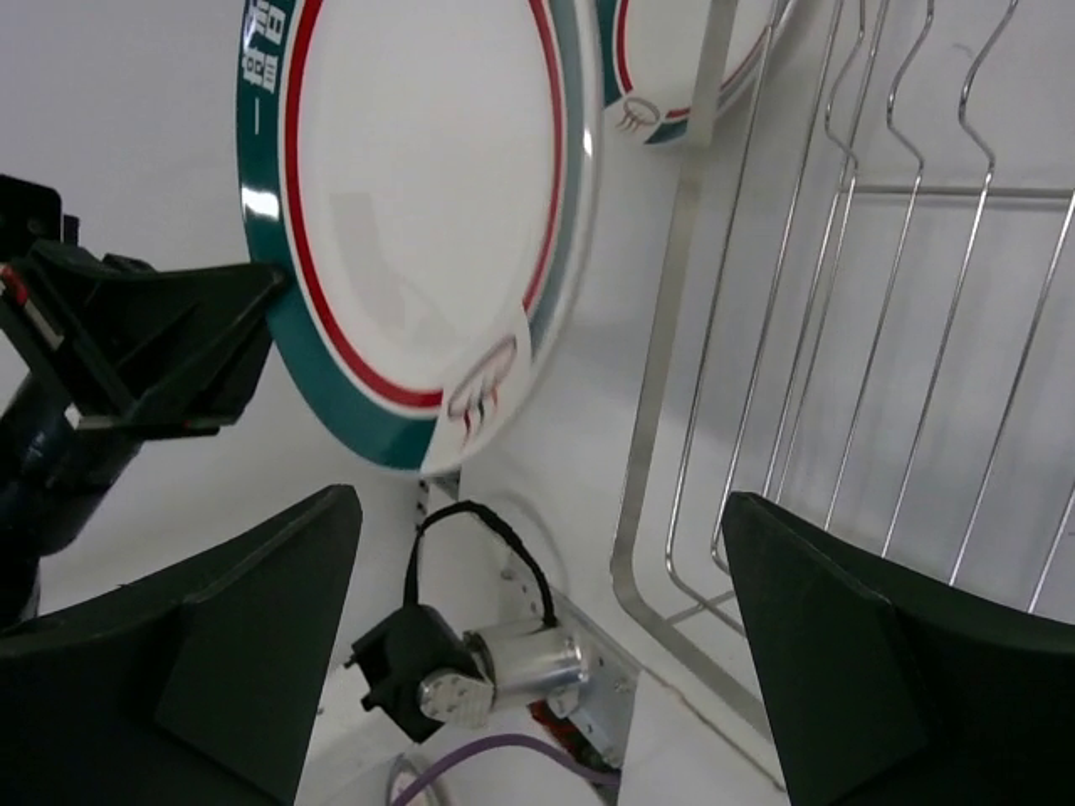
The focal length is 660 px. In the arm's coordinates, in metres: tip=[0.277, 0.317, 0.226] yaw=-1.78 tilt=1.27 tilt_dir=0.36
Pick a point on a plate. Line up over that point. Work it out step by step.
Plate: at (420, 135)
Where the gripper would land: (1035, 483)
Offset right in the picture ≈ -0.068 m
Offset up in the picture ≈ 0.117 m
Picture right, in the arm's axes = (cos(yaw), sin(yaw)) = (cos(-1.78), sin(-1.78)) = (-0.208, -0.978)
Picture up, in the arm's axes = (-sin(yaw), cos(yaw)) = (0.978, -0.208)
Move = offset right · picture right + offset up · picture up = -0.068 · (-0.208, -0.978) + 0.117 · (0.978, -0.208) = (0.129, 0.042) m
Goal = tip + move = (0.277, 0.317) + (0.129, 0.042) = (0.406, 0.359) m
Distance to move = √(0.129² + 0.042²) = 0.136 m
Lined up already (within 0.02 m)? 0.136 ≥ 0.02, so no
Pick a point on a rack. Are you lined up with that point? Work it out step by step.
Rack: at (879, 376)
Where the gripper would land: (1035, 483)
Offset right in the picture ≈ -0.063 m
Offset up in the picture ≈ 0.051 m
Picture right, in the arm's axes = (cos(yaw), sin(yaw)) = (cos(-1.78), sin(-1.78)) = (-0.208, -0.978)
Picture up, in the arm's axes = (-sin(yaw), cos(yaw)) = (0.978, -0.208)
Move = offset right · picture right + offset up · picture up = -0.063 · (-0.208, -0.978) + 0.051 · (0.978, -0.208) = (0.063, 0.051) m
Goal = tip + move = (0.277, 0.317) + (0.063, 0.051) = (0.340, 0.368) m
Distance to move = √(0.063² + 0.051²) = 0.081 m
Lined up (within 0.02 m)? 0.081 ≥ 0.02, so no
